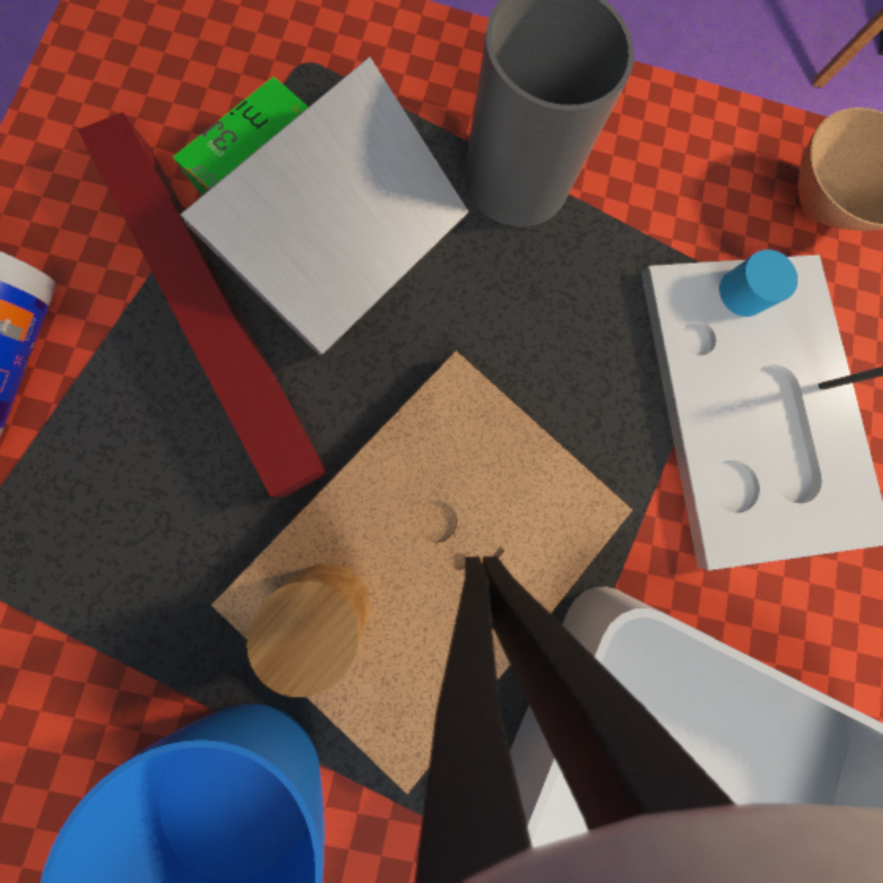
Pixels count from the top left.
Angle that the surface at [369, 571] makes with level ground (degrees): 1°
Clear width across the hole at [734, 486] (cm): 4 centimetres
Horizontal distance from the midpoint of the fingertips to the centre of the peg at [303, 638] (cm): 9 centimetres
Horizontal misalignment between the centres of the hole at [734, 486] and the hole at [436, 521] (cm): 20 centimetres
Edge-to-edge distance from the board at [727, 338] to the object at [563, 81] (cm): 8 centimetres
